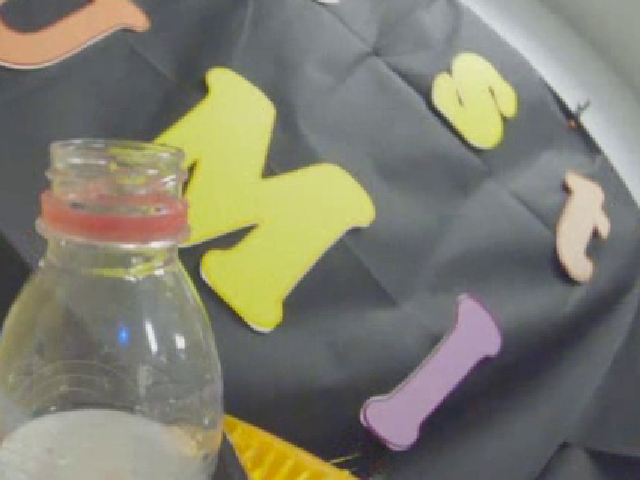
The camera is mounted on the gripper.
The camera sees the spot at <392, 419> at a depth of 29.2 inches.
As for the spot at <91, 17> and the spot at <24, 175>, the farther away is the spot at <91, 17>.
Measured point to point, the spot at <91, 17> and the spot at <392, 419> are 35.5 inches apart.
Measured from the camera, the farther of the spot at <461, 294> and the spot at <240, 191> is the spot at <461, 294>.
